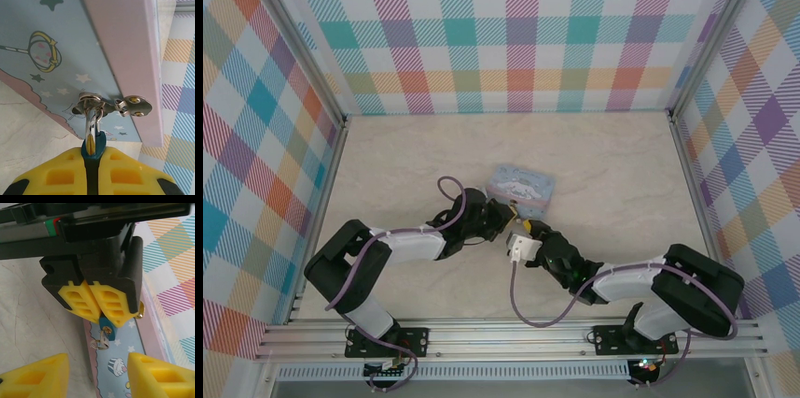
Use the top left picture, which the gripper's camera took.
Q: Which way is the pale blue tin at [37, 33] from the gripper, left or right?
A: Left!
